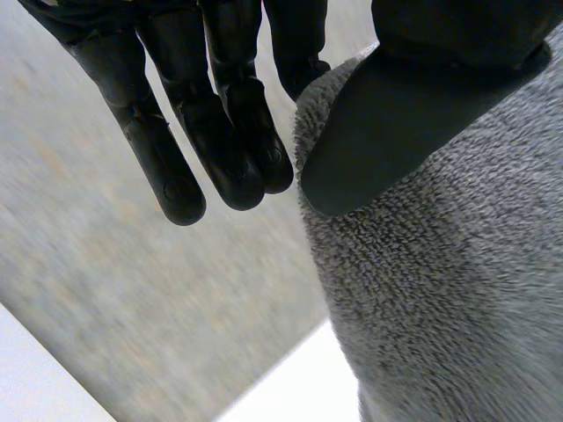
The distance separating the surface at (107, 274) and the surface at (217, 334) is roughly 242 mm.
The distance separating the surface at (26, 98) and the surface at (99, 304) is roughly 394 mm.
The distance separating the surface at (101, 254) and the surface at (99, 345) is roughly 173 mm.
